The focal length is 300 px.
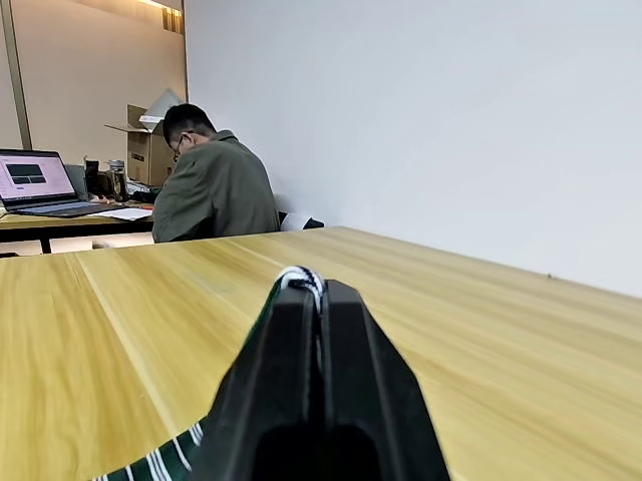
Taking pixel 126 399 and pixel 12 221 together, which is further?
pixel 12 221

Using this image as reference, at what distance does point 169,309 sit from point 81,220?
2.815ft

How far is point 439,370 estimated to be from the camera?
1.204 ft

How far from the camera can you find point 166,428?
0.894 ft

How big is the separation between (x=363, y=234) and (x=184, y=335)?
728 mm

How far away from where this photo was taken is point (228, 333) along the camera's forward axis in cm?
42.5

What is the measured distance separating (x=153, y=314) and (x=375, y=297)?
367 millimetres

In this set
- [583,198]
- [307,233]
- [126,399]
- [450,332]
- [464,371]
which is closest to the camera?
[126,399]

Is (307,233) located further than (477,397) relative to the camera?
Yes

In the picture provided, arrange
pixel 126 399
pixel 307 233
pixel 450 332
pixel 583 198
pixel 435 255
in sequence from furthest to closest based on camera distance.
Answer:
pixel 307 233 > pixel 435 255 > pixel 583 198 > pixel 450 332 > pixel 126 399

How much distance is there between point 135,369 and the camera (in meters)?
0.345

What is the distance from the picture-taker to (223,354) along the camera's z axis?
37.9 centimetres

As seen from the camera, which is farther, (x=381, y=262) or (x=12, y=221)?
(x=12, y=221)

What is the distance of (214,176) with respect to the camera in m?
0.970

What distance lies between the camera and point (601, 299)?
1.924ft

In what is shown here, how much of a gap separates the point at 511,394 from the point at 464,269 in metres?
0.442

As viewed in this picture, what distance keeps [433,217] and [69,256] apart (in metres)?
0.928

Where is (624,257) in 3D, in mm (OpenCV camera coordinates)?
(606, -6, 602)

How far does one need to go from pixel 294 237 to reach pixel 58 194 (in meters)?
1.078

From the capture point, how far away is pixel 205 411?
294 millimetres

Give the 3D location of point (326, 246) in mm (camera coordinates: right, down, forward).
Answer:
(15, -41, 889)

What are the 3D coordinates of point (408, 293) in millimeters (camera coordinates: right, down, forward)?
(167, 63, 582)

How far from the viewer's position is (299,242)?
3.002ft
